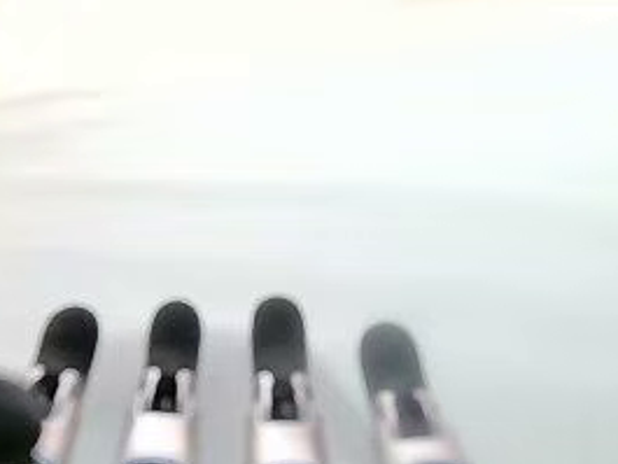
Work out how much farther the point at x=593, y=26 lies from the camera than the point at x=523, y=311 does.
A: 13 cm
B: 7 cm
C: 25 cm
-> C
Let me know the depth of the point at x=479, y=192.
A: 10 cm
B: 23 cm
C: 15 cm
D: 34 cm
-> D
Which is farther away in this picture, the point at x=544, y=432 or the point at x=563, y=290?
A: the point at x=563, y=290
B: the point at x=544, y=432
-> A
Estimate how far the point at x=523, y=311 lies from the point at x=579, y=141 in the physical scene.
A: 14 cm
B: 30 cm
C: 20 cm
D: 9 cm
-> A
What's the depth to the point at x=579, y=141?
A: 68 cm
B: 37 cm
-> B
